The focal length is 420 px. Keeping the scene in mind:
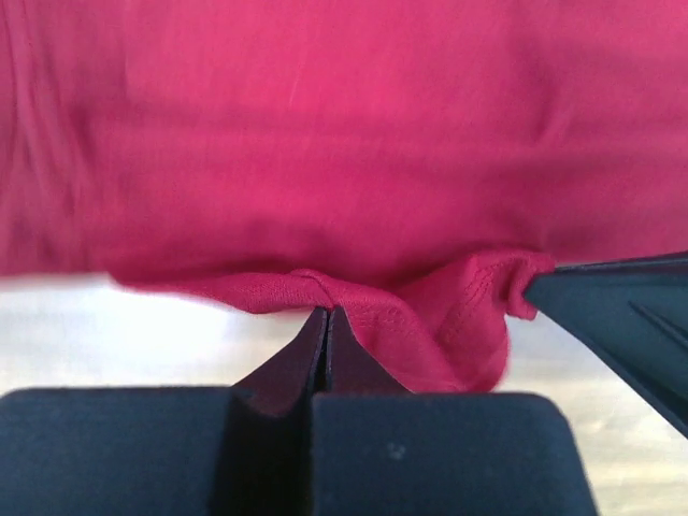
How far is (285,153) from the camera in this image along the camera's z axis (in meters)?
0.191

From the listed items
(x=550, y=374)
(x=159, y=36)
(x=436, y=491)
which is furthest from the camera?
(x=550, y=374)

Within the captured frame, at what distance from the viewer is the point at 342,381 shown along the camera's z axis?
0.269 feet

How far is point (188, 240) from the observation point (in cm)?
19.8

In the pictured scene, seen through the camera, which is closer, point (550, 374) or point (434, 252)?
point (434, 252)

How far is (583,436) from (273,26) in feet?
0.970

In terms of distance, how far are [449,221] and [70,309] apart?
191 mm

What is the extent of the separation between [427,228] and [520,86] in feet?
0.258

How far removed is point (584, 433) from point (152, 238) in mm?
281

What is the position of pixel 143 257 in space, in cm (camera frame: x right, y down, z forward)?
(-9.6, -0.3, 19.8)

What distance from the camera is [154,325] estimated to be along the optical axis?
8.36 inches

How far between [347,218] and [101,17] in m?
0.133

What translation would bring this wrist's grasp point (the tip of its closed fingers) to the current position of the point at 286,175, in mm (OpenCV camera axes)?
(-21, -59, 45)

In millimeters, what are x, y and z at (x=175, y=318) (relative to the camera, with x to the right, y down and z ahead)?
(-87, 28, 213)

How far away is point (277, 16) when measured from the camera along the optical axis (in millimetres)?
181

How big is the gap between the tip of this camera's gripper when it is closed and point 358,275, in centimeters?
6.1

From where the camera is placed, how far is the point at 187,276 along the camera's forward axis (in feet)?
0.667

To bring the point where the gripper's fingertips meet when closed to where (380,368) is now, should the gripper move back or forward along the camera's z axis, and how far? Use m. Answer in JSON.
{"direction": "back", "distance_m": 0.059}

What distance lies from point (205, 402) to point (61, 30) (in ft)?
0.668

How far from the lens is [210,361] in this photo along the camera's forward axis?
0.221 metres

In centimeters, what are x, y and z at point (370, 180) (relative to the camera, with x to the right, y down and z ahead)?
(1.1, -3.9, 19.7)

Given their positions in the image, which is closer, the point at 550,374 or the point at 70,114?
the point at 70,114

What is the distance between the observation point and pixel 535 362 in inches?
9.76

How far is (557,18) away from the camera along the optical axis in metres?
0.192

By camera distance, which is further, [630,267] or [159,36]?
[159,36]

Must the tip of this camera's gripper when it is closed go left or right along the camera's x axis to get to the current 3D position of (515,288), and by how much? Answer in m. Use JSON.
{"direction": "right", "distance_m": 0.076}

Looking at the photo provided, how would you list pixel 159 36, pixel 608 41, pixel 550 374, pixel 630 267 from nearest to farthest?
pixel 630 267 → pixel 159 36 → pixel 608 41 → pixel 550 374
